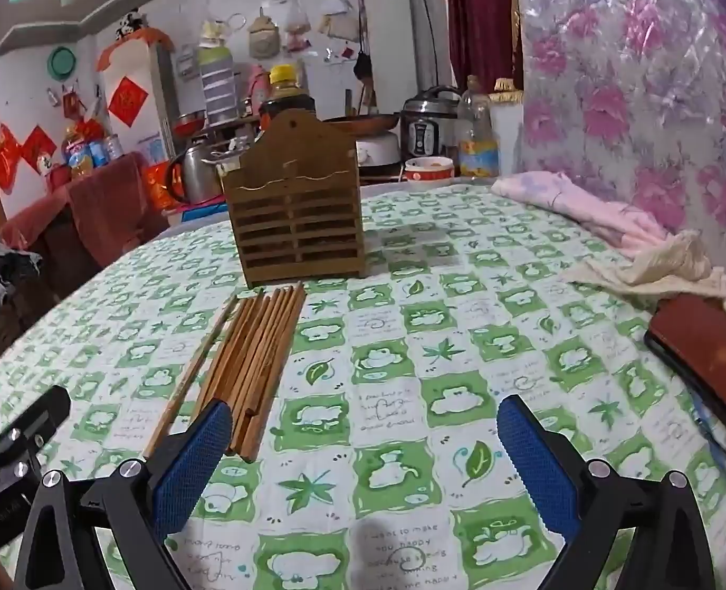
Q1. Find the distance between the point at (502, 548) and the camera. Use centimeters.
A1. 10.2 cm, roughly.

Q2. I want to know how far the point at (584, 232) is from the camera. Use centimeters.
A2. It's roughly 41.3 cm from the lens.

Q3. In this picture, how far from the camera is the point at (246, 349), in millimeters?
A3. Its depth is about 252 mm.

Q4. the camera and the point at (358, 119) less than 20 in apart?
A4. No.

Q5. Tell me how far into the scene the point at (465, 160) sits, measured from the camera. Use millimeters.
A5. Roughly 739 mm from the viewpoint.

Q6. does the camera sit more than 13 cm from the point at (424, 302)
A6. Yes.

